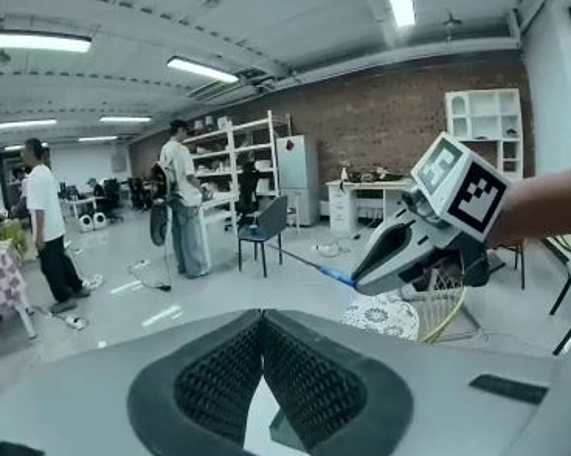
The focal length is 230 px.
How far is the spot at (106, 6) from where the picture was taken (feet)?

4.4 feet

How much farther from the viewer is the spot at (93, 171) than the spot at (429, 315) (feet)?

11.8 feet

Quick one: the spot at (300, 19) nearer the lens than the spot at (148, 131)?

Yes

